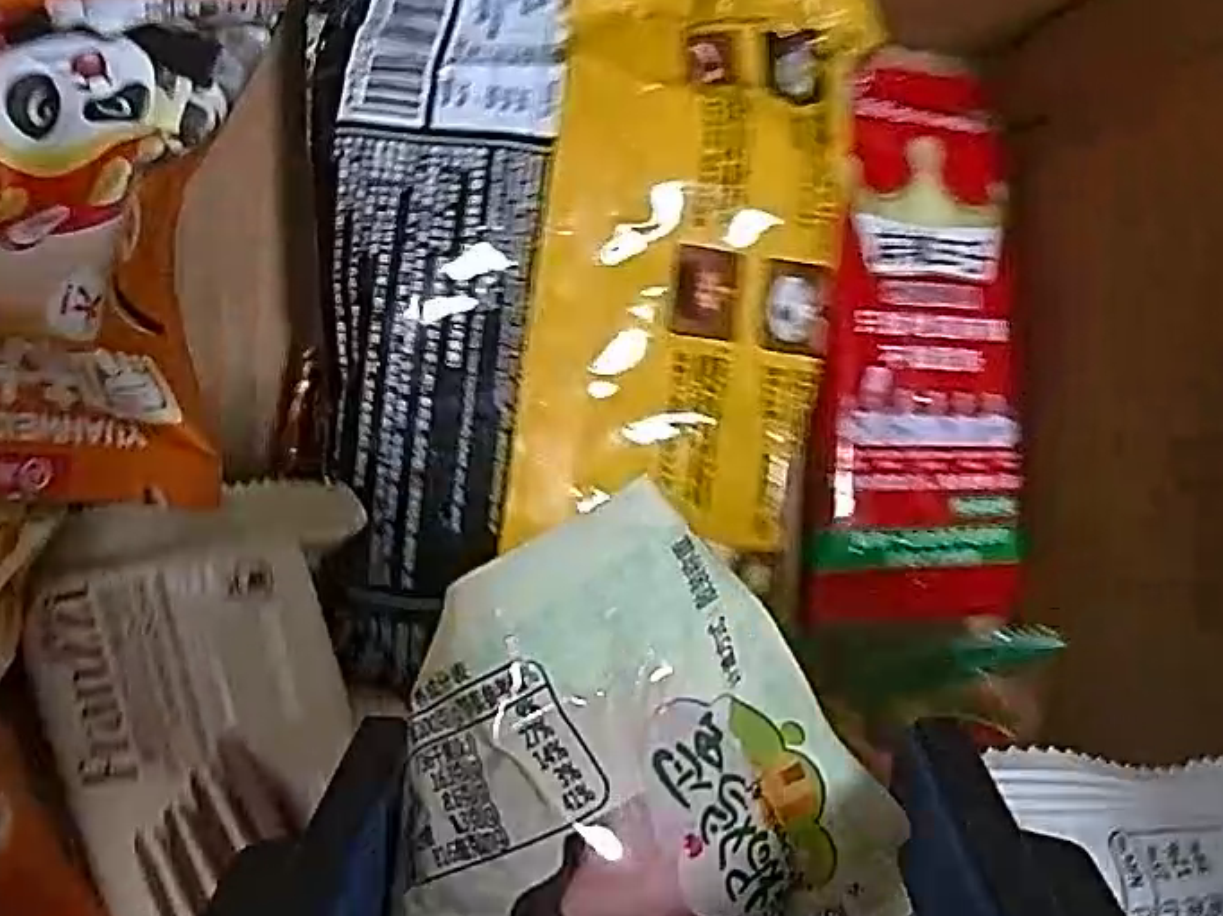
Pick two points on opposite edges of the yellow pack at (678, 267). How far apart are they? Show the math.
Actual size ~ 5.5 cm
Endpoints: (539, 250), (829, 286)
Apparent size = sqrt((829 - 539)**2 + (286 - 250)**2) = 292 px
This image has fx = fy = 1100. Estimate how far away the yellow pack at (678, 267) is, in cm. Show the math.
Distance from the camera = focal length * actual size / apparent size = 1100 * 5.5 / 292 = 20.7 cm
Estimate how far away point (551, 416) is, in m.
0.20
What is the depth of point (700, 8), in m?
0.21
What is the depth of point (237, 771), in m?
0.17
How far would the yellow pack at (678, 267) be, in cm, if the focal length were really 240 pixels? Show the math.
Distance from the camera = focal length * actual size / apparent size = 240 * 5.5 / 292 = 4.5 cm
